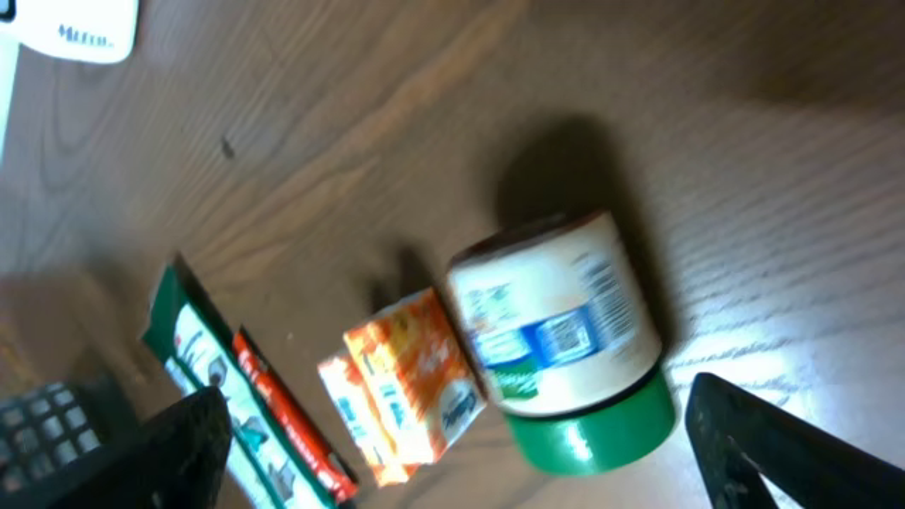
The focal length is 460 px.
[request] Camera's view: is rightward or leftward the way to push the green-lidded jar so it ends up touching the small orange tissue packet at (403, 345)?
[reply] leftward
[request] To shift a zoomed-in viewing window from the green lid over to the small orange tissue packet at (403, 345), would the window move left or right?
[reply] left
